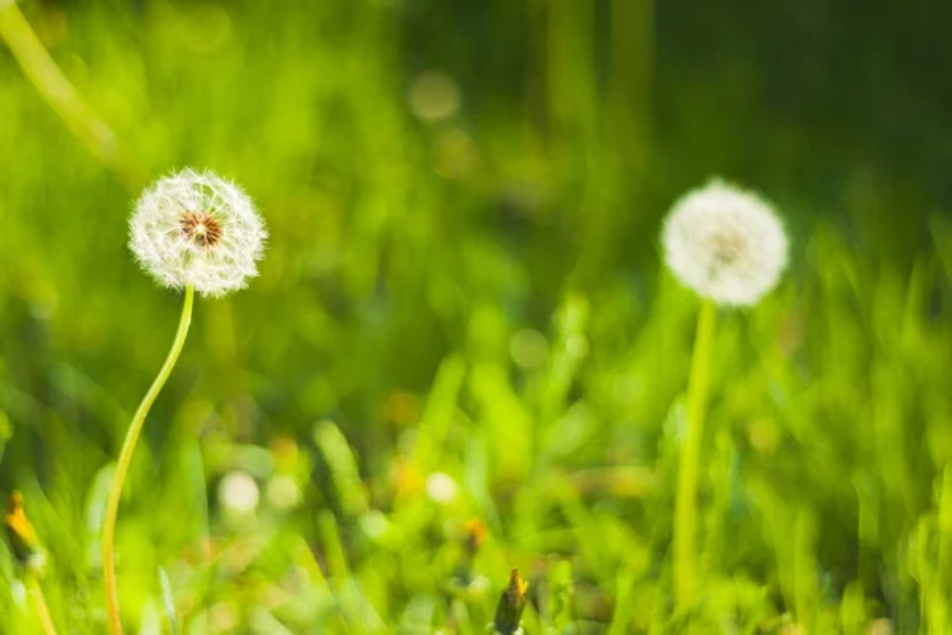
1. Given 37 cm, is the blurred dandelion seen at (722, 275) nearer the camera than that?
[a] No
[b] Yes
[a]
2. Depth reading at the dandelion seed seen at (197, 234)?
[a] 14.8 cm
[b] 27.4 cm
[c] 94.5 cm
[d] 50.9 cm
[d]
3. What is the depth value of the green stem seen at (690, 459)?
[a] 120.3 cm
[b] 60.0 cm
[b]
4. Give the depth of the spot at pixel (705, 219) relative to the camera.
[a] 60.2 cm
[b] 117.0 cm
[a]
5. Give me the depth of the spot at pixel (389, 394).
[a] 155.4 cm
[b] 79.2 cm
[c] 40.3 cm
[b]
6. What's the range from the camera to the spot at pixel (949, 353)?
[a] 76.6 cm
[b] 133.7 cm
[a]
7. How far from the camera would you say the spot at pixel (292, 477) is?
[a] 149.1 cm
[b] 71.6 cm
[b]
